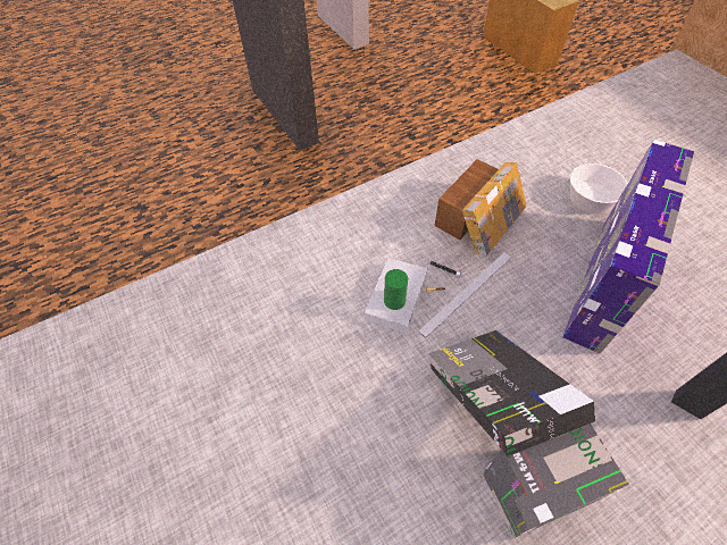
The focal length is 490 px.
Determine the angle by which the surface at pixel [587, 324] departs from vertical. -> 0 deg
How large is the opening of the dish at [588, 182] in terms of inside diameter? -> 7.7cm
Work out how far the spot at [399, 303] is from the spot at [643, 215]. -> 28.2cm
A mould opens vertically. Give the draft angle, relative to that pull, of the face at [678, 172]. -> 90 deg
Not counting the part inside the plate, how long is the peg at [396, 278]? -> 4.8cm
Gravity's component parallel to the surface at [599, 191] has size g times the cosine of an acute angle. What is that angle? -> 89 deg
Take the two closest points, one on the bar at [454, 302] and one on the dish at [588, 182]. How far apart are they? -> 14.1cm
